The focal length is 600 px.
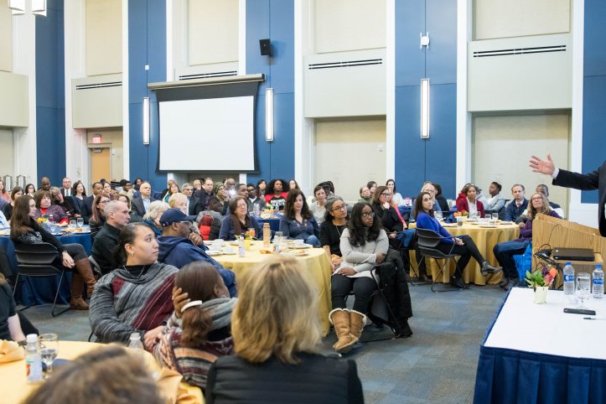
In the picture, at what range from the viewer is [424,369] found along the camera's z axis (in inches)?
174

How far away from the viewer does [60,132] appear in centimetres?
1631

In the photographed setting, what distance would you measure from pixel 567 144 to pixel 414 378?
9.04 meters

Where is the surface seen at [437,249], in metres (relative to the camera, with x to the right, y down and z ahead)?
(1.62, 0.57, 7.29)

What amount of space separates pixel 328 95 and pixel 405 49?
1.92 m

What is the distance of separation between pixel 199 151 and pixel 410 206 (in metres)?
5.77

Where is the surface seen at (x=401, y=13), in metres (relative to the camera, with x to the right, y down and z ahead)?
(2.00, -3.84, 12.41)

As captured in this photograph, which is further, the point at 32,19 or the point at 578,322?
the point at 32,19

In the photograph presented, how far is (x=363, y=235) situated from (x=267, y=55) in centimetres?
903

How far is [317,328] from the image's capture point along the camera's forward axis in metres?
1.80

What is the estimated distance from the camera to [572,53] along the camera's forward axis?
11293 millimetres

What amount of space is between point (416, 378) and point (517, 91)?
29.0ft

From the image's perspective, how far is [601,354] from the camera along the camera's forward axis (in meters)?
2.26

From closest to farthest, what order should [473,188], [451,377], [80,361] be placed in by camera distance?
[80,361]
[451,377]
[473,188]

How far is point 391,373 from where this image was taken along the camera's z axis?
14.2 ft

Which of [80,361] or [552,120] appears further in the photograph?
[552,120]

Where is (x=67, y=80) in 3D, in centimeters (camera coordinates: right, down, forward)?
(-635, -326, 1607)

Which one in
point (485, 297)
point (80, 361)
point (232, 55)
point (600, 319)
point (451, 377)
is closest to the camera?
point (80, 361)

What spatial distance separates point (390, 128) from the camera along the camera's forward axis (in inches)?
496

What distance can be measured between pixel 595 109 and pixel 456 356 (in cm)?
797

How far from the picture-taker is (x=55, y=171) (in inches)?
641

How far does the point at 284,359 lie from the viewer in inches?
67.2

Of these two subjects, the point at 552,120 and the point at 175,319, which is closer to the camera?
the point at 175,319
